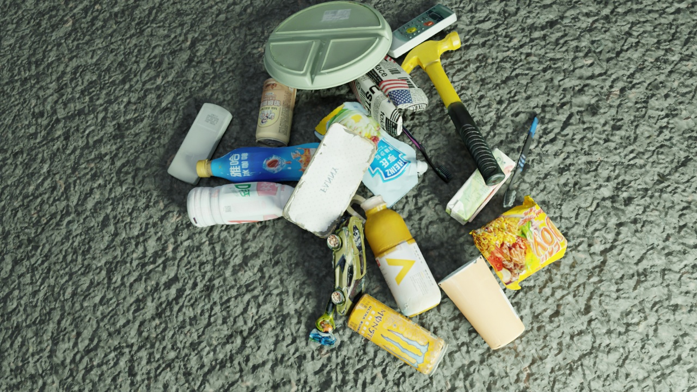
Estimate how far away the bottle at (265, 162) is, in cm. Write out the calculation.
Edges: (196, 168), (310, 161)
True size ≈ 19.3 cm
Apparent size = √((310 - 196)² + (168 - 161)²) = 114 px
Focal length ≈ 500 px
Distance from the camera = focal length × true size / apparent size = 500 × 19.3 / 114 = 84.6 cm
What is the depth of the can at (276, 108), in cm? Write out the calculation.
Edges: (279, 82), (270, 146)
True size ≈ 11.1 cm
Apparent size = √((279 - 270)² + (146 - 82)²) = 65 px
Distance from the camera = focal length × true size / apparent size = 500 × 11.1 / 65 = 85.4 cm
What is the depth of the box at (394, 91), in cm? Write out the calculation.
Edges: (353, 80), (401, 132)
True size ≈ 11.9 cm
Apparent size = √((401 - 353)² + (132 - 80)²) = 71 px
Distance from the camera = focal length × true size / apparent size = 500 × 11.9 / 71 = 83.8 cm
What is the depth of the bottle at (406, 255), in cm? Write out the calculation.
Edges: (369, 198), (426, 311)
True size ≈ 19.5 cm
Apparent size = √((426 - 369)² + (311 - 198)²) = 127 px
Distance from the camera = focal length × true size / apparent size = 500 × 19.5 / 127 = 76.8 cm
